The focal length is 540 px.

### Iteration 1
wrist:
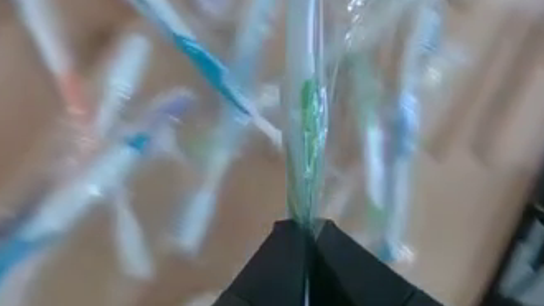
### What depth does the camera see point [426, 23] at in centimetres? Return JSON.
{"result_cm": 36.1}

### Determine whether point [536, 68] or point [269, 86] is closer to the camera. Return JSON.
{"result": "point [269, 86]"}


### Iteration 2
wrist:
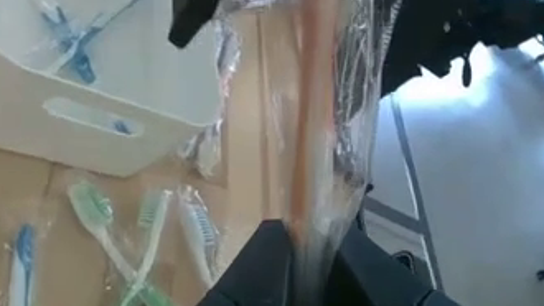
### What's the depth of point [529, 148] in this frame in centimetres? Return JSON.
{"result_cm": 376.3}

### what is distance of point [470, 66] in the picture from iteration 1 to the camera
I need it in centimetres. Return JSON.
{"result_cm": 40.0}

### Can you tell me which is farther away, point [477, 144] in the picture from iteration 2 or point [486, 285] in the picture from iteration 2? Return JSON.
{"result": "point [477, 144] in the picture from iteration 2"}

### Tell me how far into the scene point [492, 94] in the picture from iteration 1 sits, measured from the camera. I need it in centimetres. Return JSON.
{"result_cm": 41.3}

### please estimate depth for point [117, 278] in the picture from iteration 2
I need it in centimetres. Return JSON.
{"result_cm": 31.2}

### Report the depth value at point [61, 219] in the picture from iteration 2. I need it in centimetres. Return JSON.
{"result_cm": 30.7}

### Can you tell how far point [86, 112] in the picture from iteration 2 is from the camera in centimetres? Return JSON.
{"result_cm": 27.9}

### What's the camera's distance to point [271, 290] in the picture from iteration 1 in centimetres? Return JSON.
{"result_cm": 7.4}

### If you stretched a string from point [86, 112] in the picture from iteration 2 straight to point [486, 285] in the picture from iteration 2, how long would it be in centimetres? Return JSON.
{"result_cm": 251.8}

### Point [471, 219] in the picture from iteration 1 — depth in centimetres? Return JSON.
{"result_cm": 40.3}

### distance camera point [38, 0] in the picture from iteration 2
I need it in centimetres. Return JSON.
{"result_cm": 36.6}

